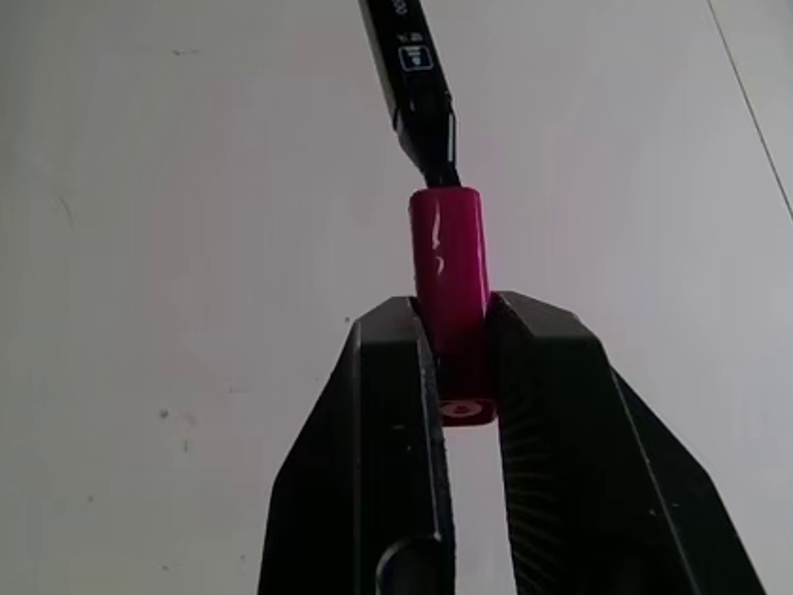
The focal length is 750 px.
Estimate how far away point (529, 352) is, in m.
0.078
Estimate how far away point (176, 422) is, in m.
0.209
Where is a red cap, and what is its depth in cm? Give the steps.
Location: (448, 276)
Opposite edges: (444, 188), (463, 423)
Span in pixels = sqrt((463 - 444)^2 + (423 - 188)^2) = 236 px
Actual span: about 3.2 cm
Depth = focal length * actual span / span in pixels = 750 * 3.2 / 236 = 10.2 cm
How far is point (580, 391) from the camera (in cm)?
7.2
